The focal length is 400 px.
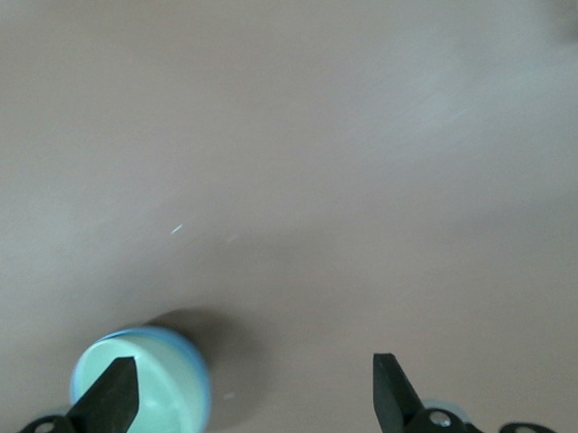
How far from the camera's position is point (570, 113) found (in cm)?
35.9

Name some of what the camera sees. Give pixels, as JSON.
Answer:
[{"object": "green bowl", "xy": [161, 399]}]

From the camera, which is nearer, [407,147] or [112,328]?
[407,147]

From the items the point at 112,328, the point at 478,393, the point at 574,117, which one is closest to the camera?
the point at 574,117

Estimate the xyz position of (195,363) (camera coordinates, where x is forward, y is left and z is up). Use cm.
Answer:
(37.1, 8.7, -13.7)

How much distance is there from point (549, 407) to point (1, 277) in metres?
0.58

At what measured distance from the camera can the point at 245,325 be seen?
0.41 m

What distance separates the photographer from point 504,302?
0.38 meters

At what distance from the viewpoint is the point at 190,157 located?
0.40 m

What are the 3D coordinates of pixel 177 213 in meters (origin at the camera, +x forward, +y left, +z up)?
(0.406, 0.114, 0.003)

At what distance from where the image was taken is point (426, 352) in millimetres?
396

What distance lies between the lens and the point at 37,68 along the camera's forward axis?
1.327 feet

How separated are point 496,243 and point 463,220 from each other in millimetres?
38

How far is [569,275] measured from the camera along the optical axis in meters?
0.38

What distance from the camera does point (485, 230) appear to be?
1.240ft

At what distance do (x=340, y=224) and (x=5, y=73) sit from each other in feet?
1.25

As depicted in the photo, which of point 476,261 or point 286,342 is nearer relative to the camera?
point 476,261

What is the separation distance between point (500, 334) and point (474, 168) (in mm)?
162
